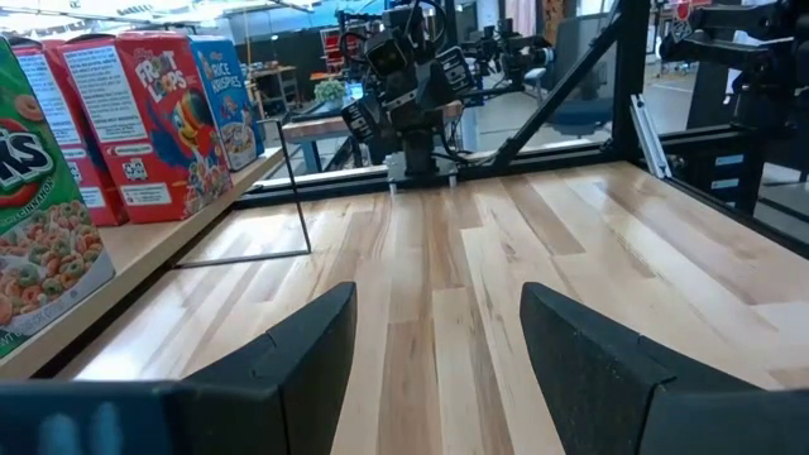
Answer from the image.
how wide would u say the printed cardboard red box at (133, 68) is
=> About 8.1 centimetres.
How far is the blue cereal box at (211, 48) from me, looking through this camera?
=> About 38.4 centimetres.
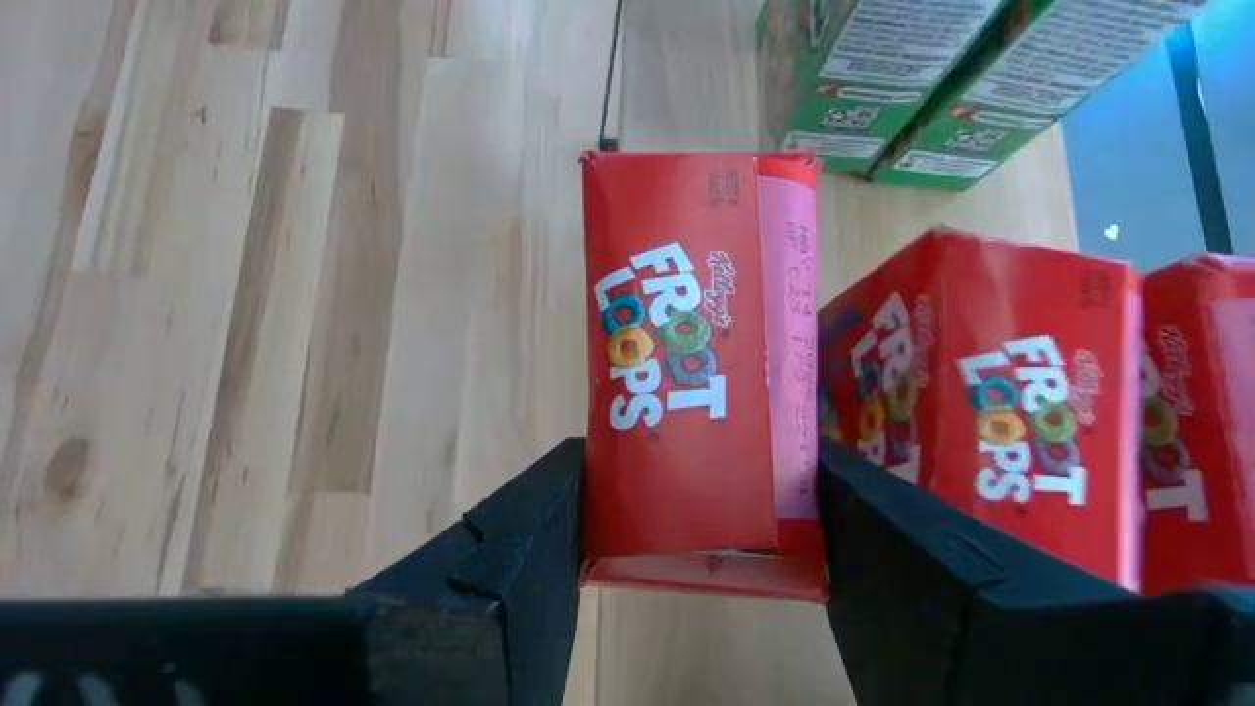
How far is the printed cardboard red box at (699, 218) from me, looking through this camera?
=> About 10.3 centimetres.
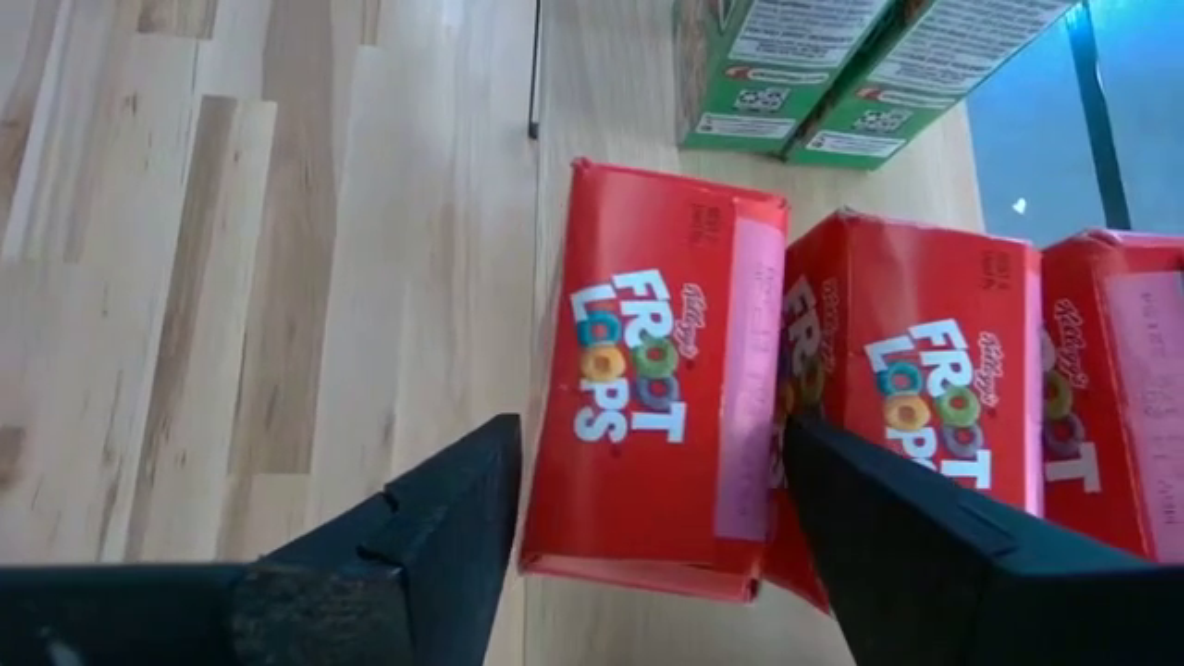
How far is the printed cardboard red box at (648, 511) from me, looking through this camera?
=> About 9.4 centimetres.
